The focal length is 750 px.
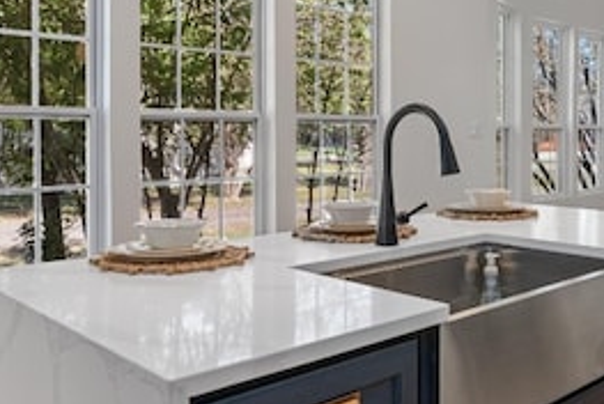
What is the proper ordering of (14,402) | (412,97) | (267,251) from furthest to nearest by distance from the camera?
(412,97)
(267,251)
(14,402)

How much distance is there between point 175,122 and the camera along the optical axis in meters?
3.86

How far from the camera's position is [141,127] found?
3684 millimetres

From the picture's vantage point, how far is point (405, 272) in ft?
6.72

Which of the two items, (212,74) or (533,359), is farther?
(212,74)

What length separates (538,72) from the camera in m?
6.63

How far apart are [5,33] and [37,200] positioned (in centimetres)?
73

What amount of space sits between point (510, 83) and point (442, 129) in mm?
4816

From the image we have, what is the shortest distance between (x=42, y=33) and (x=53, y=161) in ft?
1.86

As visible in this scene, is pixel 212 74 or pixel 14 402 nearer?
pixel 14 402

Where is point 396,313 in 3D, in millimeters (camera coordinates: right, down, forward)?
(172, 197, 1333)

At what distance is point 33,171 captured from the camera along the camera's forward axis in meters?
3.41

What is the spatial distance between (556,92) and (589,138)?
715 mm

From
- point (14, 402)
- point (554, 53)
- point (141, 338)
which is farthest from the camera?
point (554, 53)

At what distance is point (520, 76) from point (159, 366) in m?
5.82

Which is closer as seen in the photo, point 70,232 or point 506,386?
point 506,386

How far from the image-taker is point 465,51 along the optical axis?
5.05 m

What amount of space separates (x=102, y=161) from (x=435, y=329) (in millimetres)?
2493

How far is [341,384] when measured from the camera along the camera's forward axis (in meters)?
1.23

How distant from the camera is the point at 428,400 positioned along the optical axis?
1384mm

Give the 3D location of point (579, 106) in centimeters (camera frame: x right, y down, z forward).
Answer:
(276, -94, 703)

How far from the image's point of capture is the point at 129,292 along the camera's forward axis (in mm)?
1535

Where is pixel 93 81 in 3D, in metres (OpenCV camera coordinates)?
(-0.94, -0.56, 3.55)
